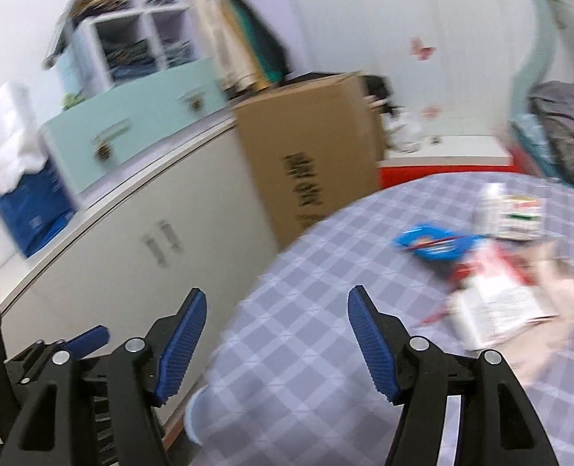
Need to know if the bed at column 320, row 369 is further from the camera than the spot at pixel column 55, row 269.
no
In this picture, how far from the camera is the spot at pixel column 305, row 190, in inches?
40.0 in
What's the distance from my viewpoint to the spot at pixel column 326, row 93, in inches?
29.3 in
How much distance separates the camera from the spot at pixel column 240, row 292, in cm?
108.4 cm
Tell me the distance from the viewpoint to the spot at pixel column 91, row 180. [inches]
24.2 in
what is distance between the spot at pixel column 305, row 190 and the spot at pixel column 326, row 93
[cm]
38.3 cm
